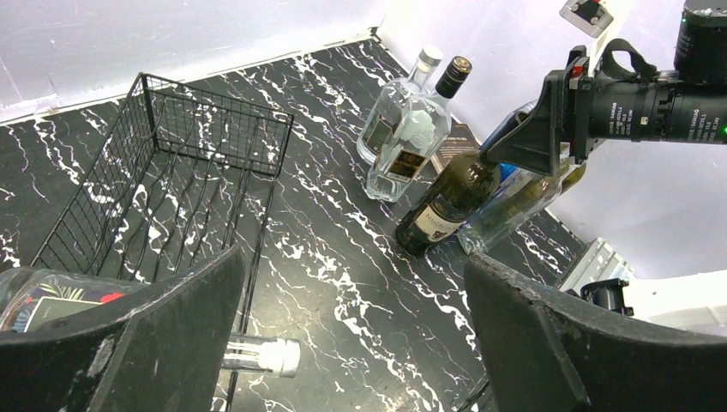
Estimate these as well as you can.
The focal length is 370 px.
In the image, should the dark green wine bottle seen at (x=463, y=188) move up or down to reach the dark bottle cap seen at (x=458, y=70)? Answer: up
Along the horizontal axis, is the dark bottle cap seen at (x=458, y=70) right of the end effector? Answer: yep
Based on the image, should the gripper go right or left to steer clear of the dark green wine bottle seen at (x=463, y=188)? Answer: left
